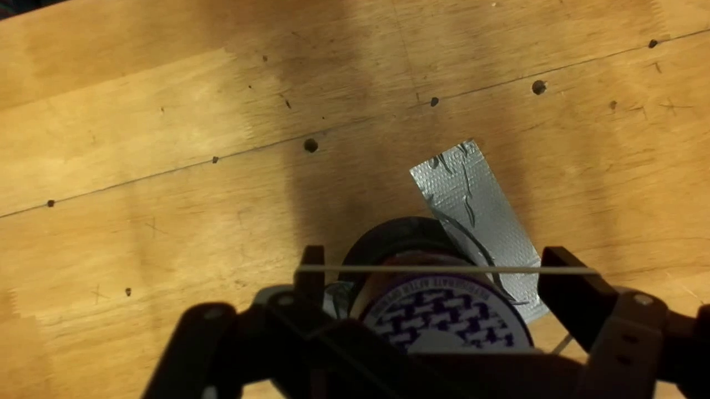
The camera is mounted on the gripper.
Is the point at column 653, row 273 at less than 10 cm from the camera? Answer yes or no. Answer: No.
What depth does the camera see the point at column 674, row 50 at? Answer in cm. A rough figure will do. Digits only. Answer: 27
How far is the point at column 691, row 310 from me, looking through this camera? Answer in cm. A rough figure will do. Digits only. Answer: 26
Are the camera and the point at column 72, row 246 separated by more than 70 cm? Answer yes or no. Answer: No.
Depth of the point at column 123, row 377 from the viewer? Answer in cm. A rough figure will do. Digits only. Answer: 29
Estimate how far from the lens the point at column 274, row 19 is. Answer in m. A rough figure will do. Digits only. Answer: 0.29
